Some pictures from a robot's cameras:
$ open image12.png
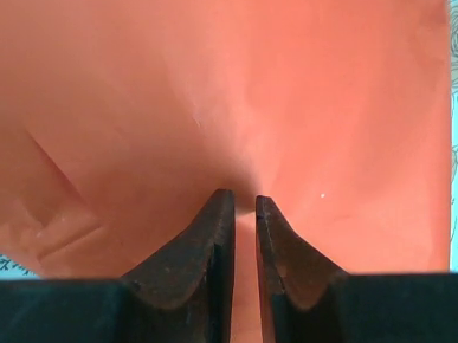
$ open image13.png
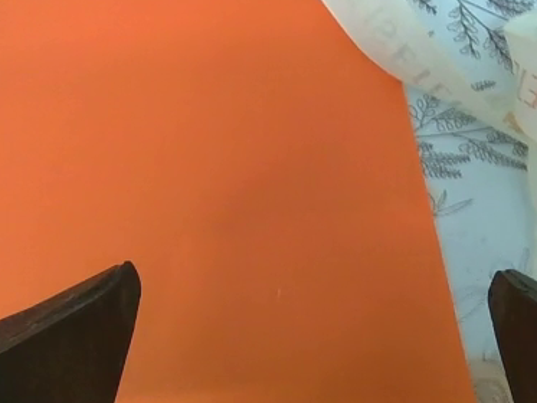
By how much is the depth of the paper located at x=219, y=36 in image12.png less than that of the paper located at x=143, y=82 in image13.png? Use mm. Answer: 66
